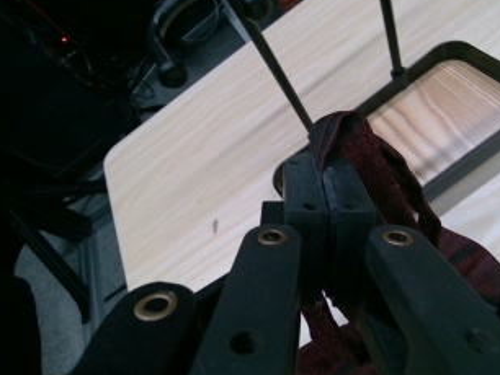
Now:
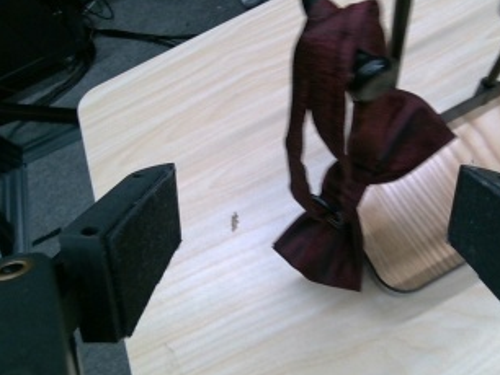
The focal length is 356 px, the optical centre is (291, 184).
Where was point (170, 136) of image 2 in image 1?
[168, 170]
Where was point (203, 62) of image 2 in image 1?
[190, 109]
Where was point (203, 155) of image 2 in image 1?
[191, 180]
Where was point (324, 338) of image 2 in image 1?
hidden
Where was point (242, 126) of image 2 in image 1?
[219, 151]
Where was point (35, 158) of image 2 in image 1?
[101, 226]
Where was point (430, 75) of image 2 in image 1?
[364, 77]
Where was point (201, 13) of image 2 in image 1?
hidden
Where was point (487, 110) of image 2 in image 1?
[407, 93]
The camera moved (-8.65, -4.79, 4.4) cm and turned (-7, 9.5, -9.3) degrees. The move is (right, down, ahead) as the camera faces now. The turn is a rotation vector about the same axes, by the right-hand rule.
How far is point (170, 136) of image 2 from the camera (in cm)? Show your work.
In image 1: (168, 170)
Lens distortion: small
With the camera's turn undone = (168, 170) rotated by (7, -9.5, 9.3) degrees = (103, 97)
Shift in x = 103 - 170 = -67 px
Pixels from centre = 103 - 291 = -188 px
Depth = (focal length · move right - pixels from centre · move ahead) / shift = (356 · (-8.65) - (-188) · 4.4) / (-67) = (-3079.4 - (-827.2)) / (-67) = -2252.2 / (-67) = 33.6 cm
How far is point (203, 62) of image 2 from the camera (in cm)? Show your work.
In image 1: (190, 109)
Lens distortion: small
With the camera's turn undone = (190, 109) rotated by (7, -9.5, 9.3) degrees = (136, 34)
Shift in x = 136 - 203 = -67 px
Pixels from centre = 136 - 291 = -155 px
Depth = (focal length · move right - pixels from centre · move ahead) / shift = (356 · (-8.65) - (-155) · 4.4) / (-67) = (-3079.4 - (-682)) / (-67) = -2397.4 / (-67) = 35.8 cm
